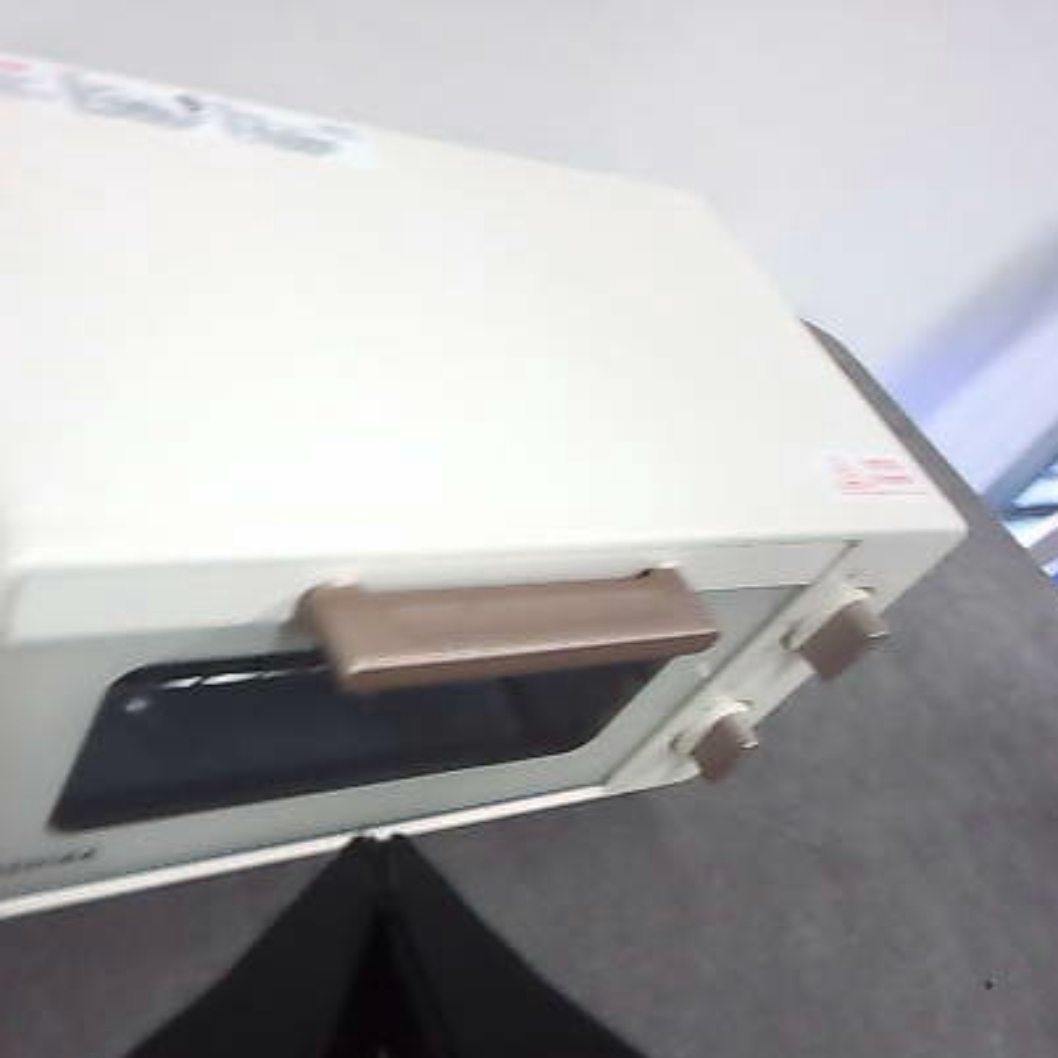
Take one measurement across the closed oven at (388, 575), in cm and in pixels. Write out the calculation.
Actual size ≈ 27.4 cm
Endpoints: (301, 118), (437, 831)
Size in the image = √((437 − 301)² + (831 − 118)²) = 726 px
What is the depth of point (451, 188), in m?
0.440
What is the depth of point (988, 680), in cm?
77.6
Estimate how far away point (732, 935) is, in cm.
54.5
